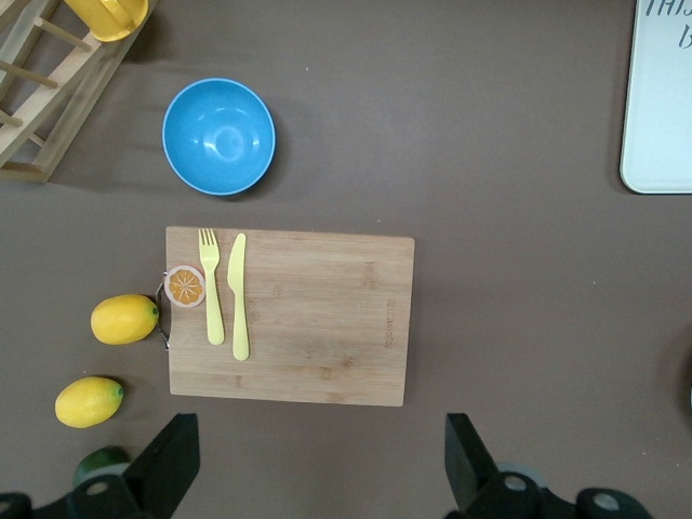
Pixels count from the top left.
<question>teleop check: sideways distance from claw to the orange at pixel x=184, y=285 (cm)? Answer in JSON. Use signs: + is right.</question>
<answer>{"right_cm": -21.1}</answer>
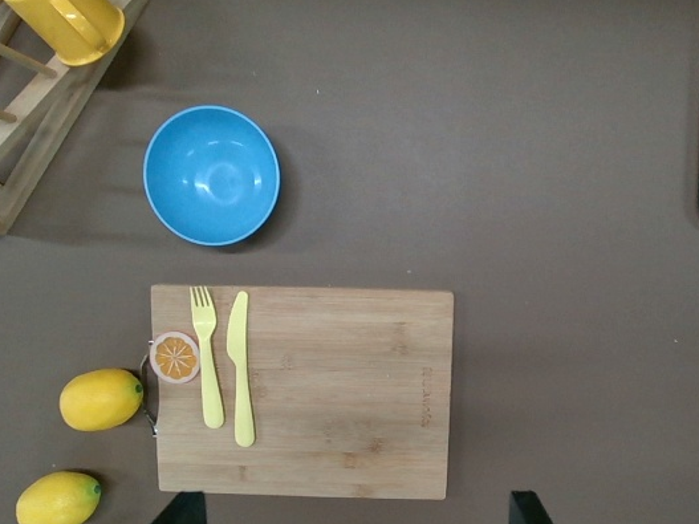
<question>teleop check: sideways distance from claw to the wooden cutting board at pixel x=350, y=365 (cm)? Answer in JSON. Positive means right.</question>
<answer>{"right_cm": -3.5}</answer>
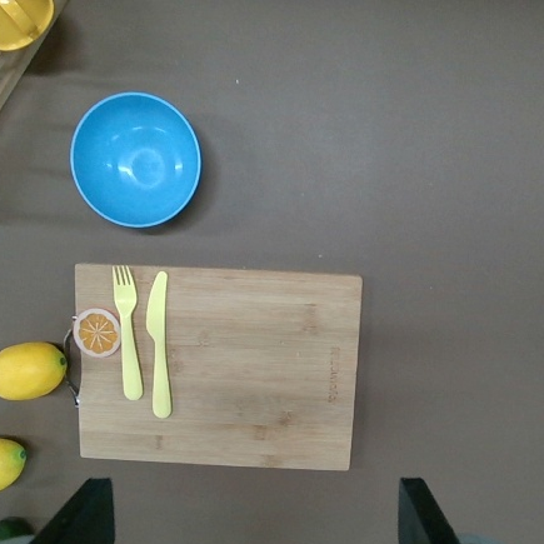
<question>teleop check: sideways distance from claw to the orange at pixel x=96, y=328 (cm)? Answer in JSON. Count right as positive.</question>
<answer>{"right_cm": -21.1}</answer>
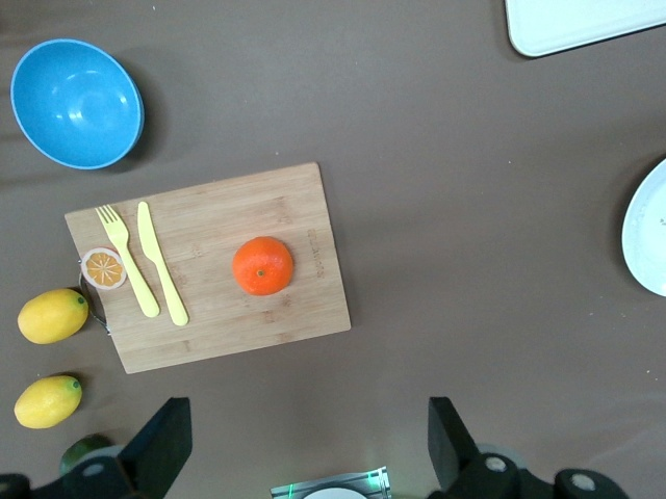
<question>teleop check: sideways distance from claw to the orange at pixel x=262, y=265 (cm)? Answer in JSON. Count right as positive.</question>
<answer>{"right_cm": -7.9}</answer>
